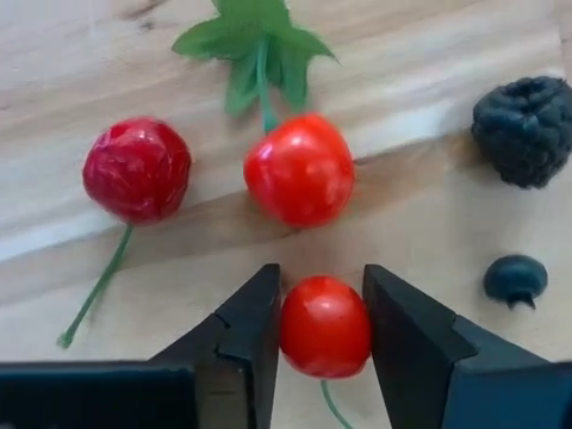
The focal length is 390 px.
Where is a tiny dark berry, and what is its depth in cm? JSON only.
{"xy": [515, 278], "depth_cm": 10.3}
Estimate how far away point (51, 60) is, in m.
0.097
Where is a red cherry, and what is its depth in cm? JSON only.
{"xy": [324, 327], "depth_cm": 9.1}
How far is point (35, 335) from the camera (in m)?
0.111
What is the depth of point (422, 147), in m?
0.106
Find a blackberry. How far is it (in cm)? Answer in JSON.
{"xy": [524, 129], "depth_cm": 8.6}
